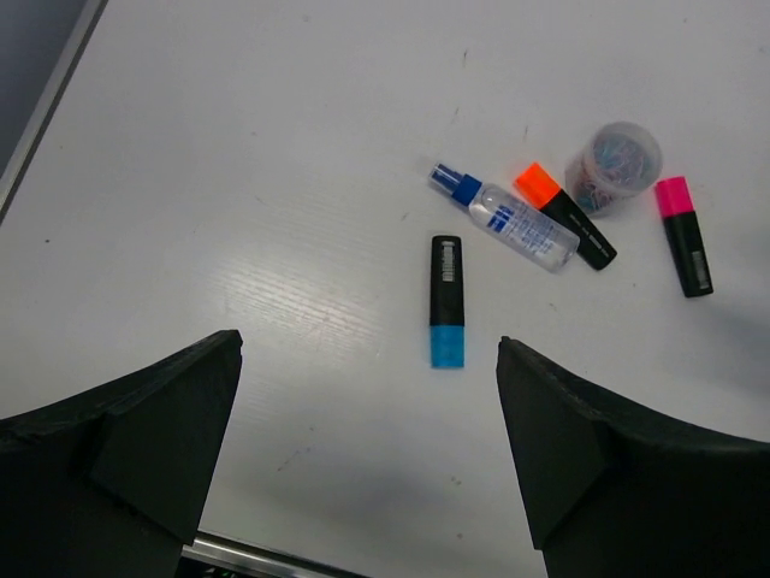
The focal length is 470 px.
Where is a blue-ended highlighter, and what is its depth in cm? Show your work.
Pixel: (448, 310)
Opposite edges: (446, 236), (446, 367)
Apparent size = 367 - 236 = 131 px
True size: about 10.3 cm
Distance from the camera = focal length * true size / apparent size = 470 * 10.3 / 131 = 37.0 cm
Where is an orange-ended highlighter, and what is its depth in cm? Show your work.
Pixel: (535, 183)
Opposite edges: (524, 172), (609, 262)
Apparent size = sqrt((609 - 524)^2 + (262 - 172)^2) = 124 px
True size: about 10.3 cm
Distance from the camera = focal length * true size / apparent size = 470 * 10.3 / 124 = 39.0 cm
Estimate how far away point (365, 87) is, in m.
0.399
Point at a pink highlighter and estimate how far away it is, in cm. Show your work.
Pixel: (675, 201)
Opposite edges: (669, 180), (699, 295)
Apparent size = sqrt((699 - 669)^2 + (295 - 180)^2) = 119 px
True size: about 10.2 cm
Distance from the camera = focal length * true size / apparent size = 470 * 10.2 / 119 = 40.3 cm
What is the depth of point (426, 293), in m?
0.380
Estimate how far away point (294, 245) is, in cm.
37.3
